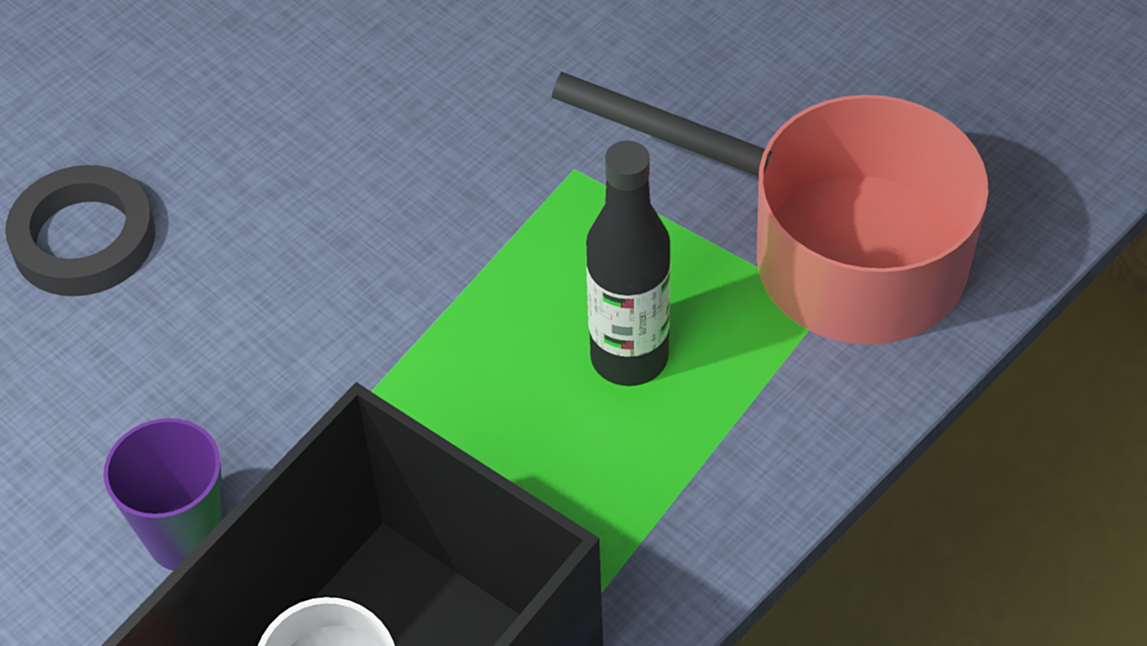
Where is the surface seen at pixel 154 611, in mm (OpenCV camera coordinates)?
(-259, 178, 1304)

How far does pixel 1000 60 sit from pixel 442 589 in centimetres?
66.9

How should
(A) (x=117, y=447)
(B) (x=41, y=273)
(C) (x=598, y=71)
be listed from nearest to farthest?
(A) (x=117, y=447)
(B) (x=41, y=273)
(C) (x=598, y=71)

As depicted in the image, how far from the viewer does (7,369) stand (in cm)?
161.4

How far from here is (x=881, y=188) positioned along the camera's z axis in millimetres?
1688

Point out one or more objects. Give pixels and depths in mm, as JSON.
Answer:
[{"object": "pot", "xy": [844, 206], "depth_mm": 1678}, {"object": "cup", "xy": [165, 484], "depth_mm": 1513}]

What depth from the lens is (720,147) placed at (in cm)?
159.4

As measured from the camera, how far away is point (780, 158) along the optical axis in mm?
1631

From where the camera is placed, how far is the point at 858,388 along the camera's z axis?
5.192 ft

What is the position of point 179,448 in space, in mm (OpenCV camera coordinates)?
(-277, 88, 1487)

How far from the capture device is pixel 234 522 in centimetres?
133.3

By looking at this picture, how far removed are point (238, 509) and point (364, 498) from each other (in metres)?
0.154

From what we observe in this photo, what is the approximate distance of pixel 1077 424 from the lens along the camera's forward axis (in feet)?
7.525

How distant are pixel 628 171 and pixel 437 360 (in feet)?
0.899

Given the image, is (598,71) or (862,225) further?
(598,71)

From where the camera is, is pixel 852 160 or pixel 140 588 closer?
pixel 140 588

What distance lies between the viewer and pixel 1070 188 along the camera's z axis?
1.688 metres

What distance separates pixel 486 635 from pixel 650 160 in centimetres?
44.7
